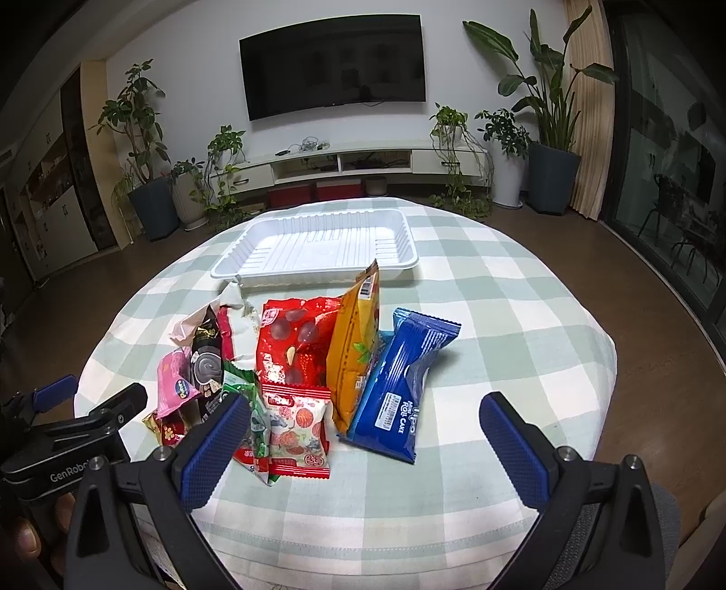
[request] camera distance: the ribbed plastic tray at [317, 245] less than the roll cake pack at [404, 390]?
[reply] no
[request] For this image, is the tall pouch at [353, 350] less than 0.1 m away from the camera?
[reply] no
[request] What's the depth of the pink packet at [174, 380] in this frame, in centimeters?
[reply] ~18.5 cm
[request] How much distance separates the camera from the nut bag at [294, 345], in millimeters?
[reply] ~185 mm
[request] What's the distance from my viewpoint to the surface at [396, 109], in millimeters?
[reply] ~1651 mm
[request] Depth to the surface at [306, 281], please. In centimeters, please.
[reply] ~32.6 cm
